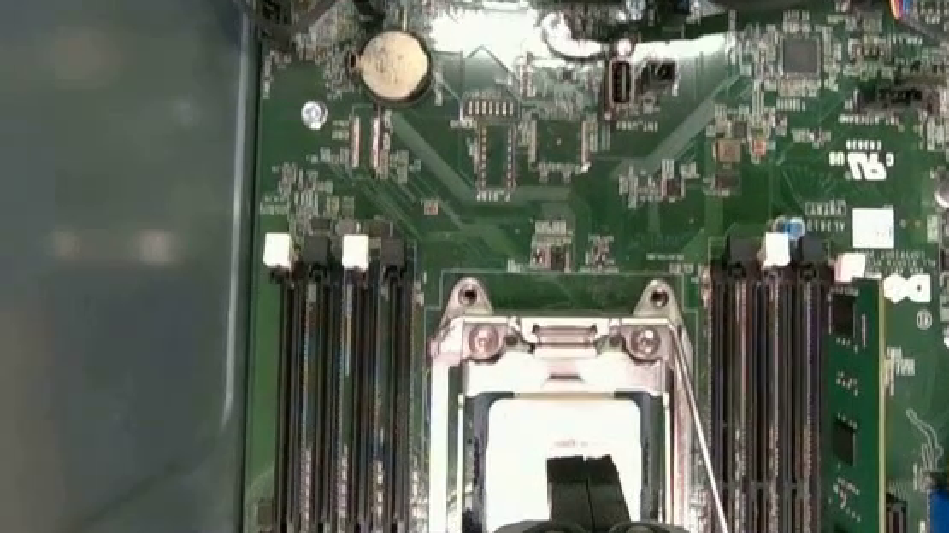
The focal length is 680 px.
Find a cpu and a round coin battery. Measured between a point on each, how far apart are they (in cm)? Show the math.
Cpu: pixel (522, 450), depth ≈ 18.8 cm
Round coin battery: pixel (397, 65), depth ≈ 19.5 cm
Difference across the image ≈ 11.4 cm
Depth difference = 19.5 - 18.8 = 0.7 cm
Straight-line distance = √(difference across the image² + depth difference²) = √(11.4² + 0.7²) = 11.4 cm
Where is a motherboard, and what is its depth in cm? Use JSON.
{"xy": [565, 176], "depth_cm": 20.2}
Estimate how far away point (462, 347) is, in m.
0.192
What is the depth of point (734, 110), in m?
0.206
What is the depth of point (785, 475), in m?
0.197
